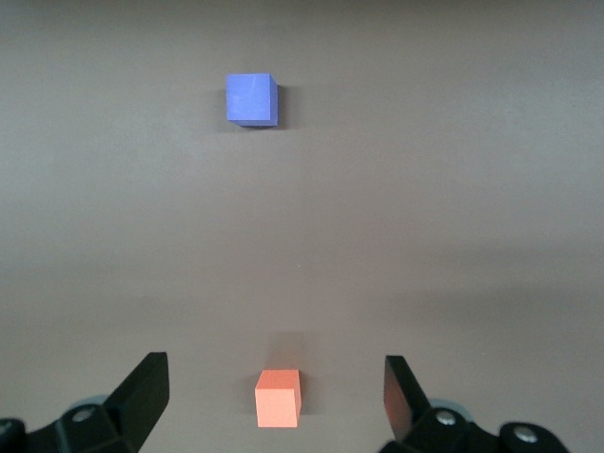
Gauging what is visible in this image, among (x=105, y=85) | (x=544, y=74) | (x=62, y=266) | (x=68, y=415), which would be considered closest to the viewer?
(x=68, y=415)

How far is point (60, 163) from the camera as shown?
58.8 centimetres

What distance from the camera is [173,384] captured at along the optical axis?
0.62 meters

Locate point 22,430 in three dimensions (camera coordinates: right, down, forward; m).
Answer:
(-0.092, 0.067, 0.121)

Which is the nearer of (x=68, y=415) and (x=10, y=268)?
(x=68, y=415)

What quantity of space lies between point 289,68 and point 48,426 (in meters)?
0.52

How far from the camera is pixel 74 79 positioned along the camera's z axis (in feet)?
1.86

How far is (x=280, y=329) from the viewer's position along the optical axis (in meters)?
0.59

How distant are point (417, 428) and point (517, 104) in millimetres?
547

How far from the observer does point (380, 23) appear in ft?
1.70

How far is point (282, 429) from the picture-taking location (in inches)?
24.40

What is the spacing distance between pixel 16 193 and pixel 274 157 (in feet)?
1.42

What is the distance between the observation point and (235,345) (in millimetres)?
605

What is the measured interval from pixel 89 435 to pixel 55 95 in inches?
25.00

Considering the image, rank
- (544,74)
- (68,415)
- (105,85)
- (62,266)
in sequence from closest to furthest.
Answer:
(68,415), (544,74), (105,85), (62,266)

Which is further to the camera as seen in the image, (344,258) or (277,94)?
(344,258)

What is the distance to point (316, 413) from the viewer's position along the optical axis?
0.61 metres

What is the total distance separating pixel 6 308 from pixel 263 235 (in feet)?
1.55

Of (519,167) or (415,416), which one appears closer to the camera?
(415,416)

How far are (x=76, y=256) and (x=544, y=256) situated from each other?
29.06 inches

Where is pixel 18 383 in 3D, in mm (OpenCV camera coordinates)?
(-503, 278, 650)

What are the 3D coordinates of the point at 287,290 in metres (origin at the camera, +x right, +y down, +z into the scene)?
(-0.022, 0.102, 0.584)

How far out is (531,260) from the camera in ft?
1.78
